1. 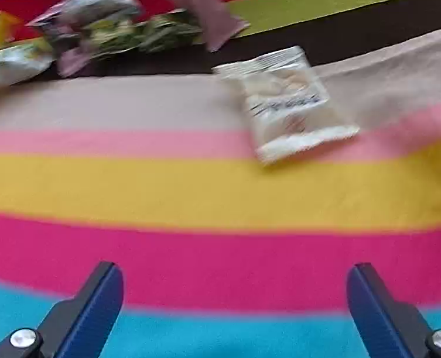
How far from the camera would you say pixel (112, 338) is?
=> 15 centimeters.
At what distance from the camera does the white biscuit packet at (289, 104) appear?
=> Maybe 23 centimeters.
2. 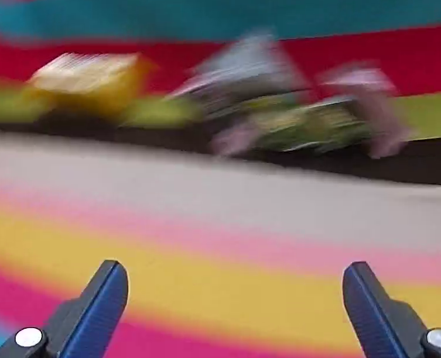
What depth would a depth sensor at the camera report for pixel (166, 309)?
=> That's 20 centimeters.
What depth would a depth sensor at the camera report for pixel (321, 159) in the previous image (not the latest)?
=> It's about 21 centimeters away.
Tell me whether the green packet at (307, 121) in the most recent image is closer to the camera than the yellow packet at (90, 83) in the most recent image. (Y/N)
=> Y
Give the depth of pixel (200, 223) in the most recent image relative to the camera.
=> Estimated at 25 centimeters.
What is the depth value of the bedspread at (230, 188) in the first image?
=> The depth is 20 centimeters.
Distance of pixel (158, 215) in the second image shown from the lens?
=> Its depth is about 26 centimeters.
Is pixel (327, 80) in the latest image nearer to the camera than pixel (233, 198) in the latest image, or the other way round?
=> That's pixel (233, 198) in the latest image.
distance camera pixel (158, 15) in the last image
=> Depth: 37 centimeters.
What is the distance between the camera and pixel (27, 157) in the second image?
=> It's roughly 32 centimeters from the lens.
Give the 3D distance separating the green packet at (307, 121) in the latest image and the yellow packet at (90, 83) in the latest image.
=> Best guess: 21 centimeters.
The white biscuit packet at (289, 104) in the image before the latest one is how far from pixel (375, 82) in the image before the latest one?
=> Roughly 6 centimeters.
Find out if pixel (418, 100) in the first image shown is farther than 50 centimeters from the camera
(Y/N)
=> N
